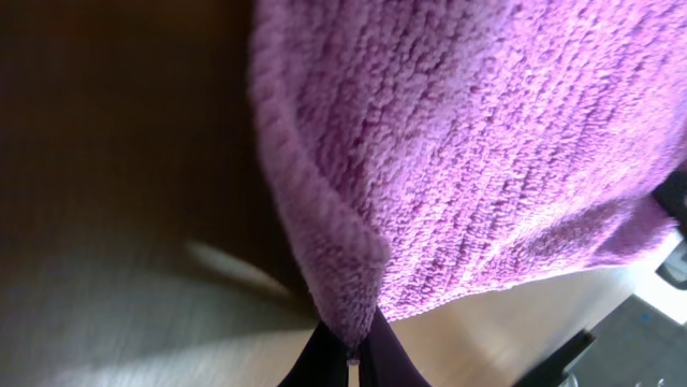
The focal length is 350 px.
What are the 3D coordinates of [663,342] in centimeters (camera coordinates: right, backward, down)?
(184.1, -200.5, 86.0)

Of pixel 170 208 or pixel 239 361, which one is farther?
pixel 239 361

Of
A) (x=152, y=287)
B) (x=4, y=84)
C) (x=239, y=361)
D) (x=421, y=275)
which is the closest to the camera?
(x=4, y=84)

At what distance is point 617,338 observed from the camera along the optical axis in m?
2.017

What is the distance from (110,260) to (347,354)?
0.044 m

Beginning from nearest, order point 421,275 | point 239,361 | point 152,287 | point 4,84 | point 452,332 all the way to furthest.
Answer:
point 4,84 → point 152,287 → point 239,361 → point 421,275 → point 452,332

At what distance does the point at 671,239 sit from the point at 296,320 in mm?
230

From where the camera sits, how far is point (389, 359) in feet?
0.204

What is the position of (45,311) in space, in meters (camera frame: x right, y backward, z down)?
(-0.044, -0.051, 0.017)

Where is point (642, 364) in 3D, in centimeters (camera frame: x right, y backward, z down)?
(162.2, -189.4, 93.6)

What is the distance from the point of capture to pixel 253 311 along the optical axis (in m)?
0.079

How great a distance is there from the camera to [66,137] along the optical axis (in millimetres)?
43

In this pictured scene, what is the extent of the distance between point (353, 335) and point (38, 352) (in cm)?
5.3

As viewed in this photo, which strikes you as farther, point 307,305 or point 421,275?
point 421,275

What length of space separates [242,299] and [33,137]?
0.047 m

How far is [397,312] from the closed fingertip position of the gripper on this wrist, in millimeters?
30

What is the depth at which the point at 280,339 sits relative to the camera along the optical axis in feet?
0.294

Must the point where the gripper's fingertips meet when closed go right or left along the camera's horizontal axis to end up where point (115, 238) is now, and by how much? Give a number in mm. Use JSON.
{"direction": "left", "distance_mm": 34}

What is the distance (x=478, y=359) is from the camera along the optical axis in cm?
23.5

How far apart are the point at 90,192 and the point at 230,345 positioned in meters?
0.047

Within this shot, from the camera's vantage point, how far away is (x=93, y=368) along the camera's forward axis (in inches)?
2.42

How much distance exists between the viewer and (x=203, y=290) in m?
0.067

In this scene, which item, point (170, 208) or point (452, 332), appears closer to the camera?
point (170, 208)

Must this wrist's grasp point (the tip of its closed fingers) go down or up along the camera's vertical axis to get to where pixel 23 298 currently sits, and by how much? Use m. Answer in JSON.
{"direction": "up", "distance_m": 0.019}

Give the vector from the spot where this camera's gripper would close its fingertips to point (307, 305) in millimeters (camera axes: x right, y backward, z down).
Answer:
(-9, 6, -5)

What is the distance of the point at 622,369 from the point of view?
73.68 inches

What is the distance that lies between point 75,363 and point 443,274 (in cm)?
10.2
